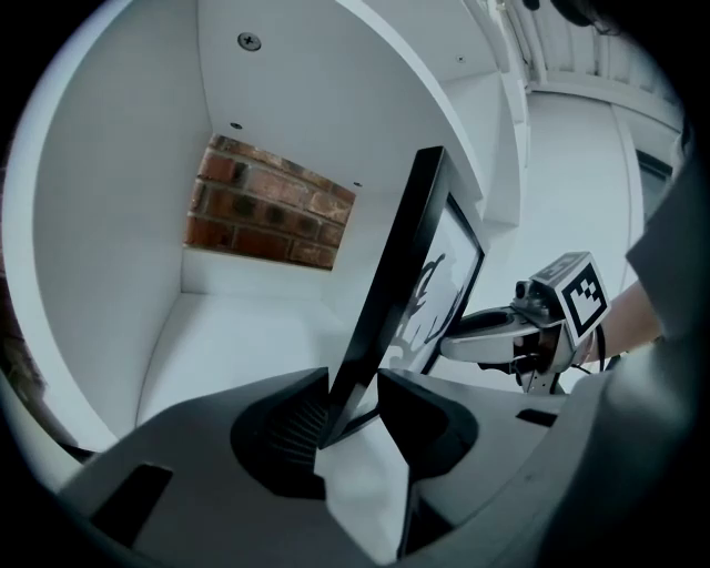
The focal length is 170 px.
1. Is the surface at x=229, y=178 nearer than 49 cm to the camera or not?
yes
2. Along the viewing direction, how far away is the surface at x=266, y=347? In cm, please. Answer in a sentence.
From the lens, the surface at x=266, y=347 is about 17.2 cm away.
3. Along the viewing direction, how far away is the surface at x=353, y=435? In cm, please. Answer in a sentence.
The camera sees the surface at x=353, y=435 at a depth of 12.1 cm.
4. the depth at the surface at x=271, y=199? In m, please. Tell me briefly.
The surface at x=271, y=199 is at a depth of 0.292 m.
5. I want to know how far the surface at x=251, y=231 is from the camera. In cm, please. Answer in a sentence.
From where the picture was taken, the surface at x=251, y=231 is about 29.4 cm away.
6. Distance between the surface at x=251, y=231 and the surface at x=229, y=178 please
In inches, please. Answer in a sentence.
The vector from the surface at x=251, y=231 to the surface at x=229, y=178 has a length of 4.3 in.
